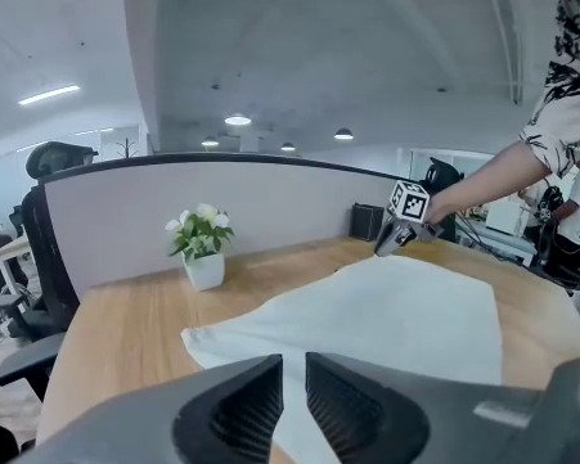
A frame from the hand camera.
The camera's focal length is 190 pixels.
Identify the one closer to the camera: pixel (260, 175) or the shirt seen at (410, 310). Use a full sentence.
=> From the camera's viewpoint, the closer of pixel (260, 175) and the shirt seen at (410, 310) is the shirt seen at (410, 310).
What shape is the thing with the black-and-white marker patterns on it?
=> It is shaped like a cube.
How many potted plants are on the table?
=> Just one.
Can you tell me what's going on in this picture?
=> In an office, a gripper reaches over a wooden table with a white cloth spread on it, while a person's arm extends from the right beside another gripping device.
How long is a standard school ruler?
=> A standard school ruler is about 30 centimetres, or 12 inches, long.
Tell me how far into the scene pixel (278, 320) sits, measured from the camera. I need it in cm. Use a full sentence.
=> Seen from the camera, pixel (278, 320) lies at a depth of 24.4 centimeters.
